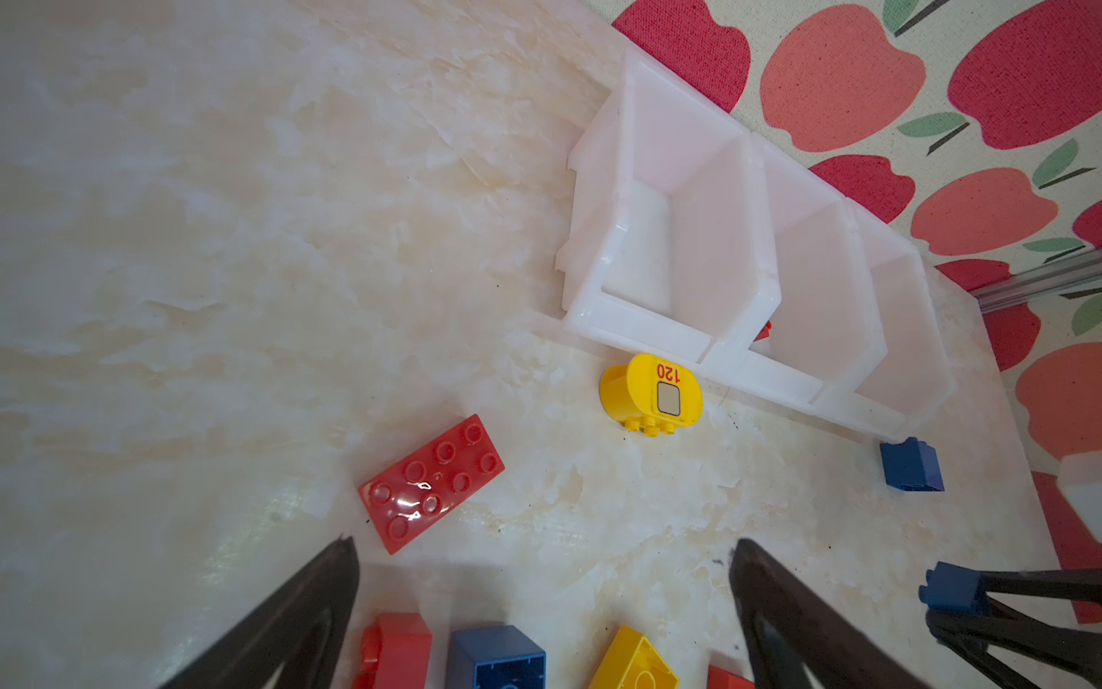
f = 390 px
[request] the rounded yellow lego at pixel <652, 398>, width
[reply] Approximately 2.5 in
[request] How far into the scene is the rounded yellow lego at pixel <652, 398>, counting from the camera?
[reply] Approximately 9.6 in
[request] Compare the depth of the blue cube brick at pixel <950, 592> and the blue lego at pixel <495, 658>. Which is farther?
[reply] The blue cube brick
